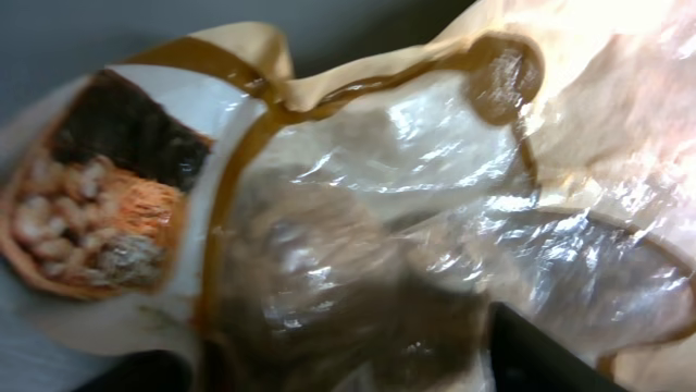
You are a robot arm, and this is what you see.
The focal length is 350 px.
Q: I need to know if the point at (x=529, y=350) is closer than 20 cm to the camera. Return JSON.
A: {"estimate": true}
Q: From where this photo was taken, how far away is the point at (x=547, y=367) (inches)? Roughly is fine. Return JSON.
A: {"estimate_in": 2}
